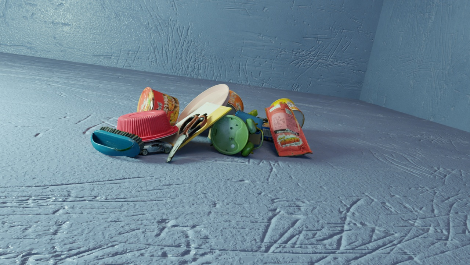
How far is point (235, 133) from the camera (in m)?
1.087
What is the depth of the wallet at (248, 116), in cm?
110.1
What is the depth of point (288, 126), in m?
1.097
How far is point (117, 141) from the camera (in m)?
0.820
